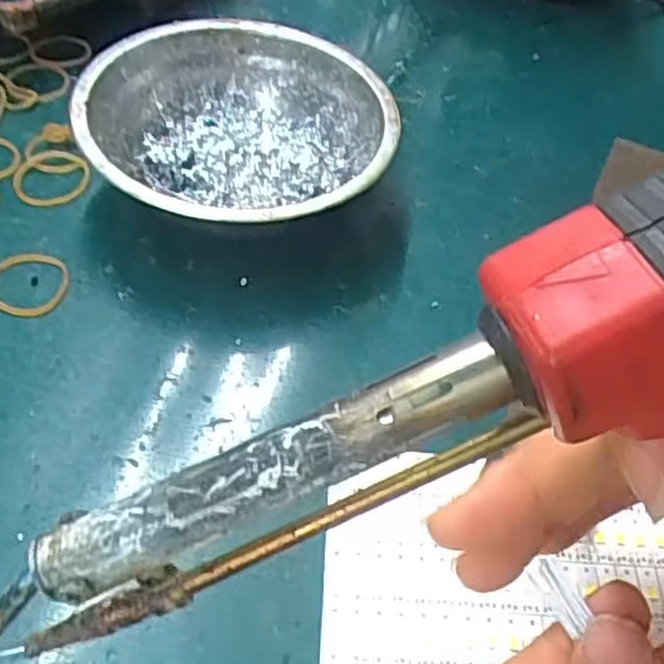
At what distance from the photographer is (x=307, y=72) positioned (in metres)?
0.347

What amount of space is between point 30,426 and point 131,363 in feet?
0.130

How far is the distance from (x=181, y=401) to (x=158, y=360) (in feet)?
0.065

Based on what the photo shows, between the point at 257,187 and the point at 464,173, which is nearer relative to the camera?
the point at 257,187

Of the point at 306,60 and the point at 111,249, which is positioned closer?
the point at 111,249

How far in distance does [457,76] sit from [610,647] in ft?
1.055

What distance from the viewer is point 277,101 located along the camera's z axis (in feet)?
1.165

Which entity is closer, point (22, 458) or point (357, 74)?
point (22, 458)

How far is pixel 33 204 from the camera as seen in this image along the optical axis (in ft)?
1.037

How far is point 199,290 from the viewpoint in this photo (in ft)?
0.966

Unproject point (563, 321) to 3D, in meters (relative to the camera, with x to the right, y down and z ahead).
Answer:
(0.034, -0.002, 0.109)

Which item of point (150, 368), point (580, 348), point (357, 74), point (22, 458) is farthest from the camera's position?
point (357, 74)

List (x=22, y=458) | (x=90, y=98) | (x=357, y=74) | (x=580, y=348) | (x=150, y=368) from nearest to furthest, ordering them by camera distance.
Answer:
(x=580, y=348)
(x=22, y=458)
(x=150, y=368)
(x=90, y=98)
(x=357, y=74)

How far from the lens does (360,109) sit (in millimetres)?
330

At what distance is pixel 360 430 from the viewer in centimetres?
12.0

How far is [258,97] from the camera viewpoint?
354mm

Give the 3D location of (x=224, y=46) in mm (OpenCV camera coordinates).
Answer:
(-49, -130, 346)

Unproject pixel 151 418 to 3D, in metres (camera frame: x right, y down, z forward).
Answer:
(-0.061, 0.029, 0.256)

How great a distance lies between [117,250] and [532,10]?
0.308 meters

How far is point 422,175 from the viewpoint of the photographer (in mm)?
349

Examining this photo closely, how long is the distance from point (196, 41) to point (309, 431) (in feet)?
0.887

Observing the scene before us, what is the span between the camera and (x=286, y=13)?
0.436 meters

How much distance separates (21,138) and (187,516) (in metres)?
0.272
